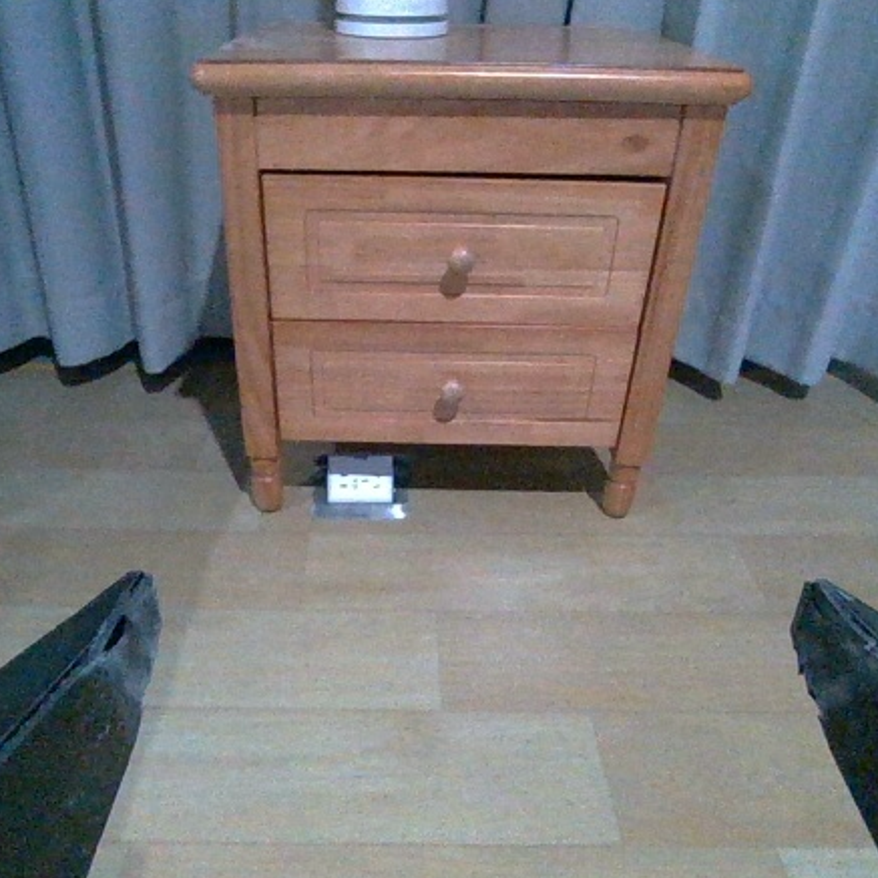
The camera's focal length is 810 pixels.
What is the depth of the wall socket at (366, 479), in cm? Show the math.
Actual size ≈ 7.5 cm
Endpoints: (328, 479), (392, 479)
Size in the image = 392 - 328 = 64 px
Depth = focal length * actual size / size in the image = 810 * 7.5 / 64 = 94.9 cm
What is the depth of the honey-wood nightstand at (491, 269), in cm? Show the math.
Actual size ≈ 43.1 cm
Endpoints: (230, 265), (690, 273)
Size in the image = sqrt((690 - 230)^2 + (273 - 265)^2) = 460 px
Depth = focal length * actual size / size in the image = 810 * 43.1 / 460 = 75.9 cm
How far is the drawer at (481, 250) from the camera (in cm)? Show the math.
Actual size ≈ 36.0 cm
Endpoints: (268, 245), (652, 254)
Size in the image = sqrt((652 - 268)^2 + (254 - 245)^2) = 384 px
Depth = focal length * actual size / size in the image = 810 * 36.0 / 384 = 75.9 cm
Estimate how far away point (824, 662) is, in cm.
9.4
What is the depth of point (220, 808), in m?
0.624
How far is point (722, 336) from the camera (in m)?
1.155
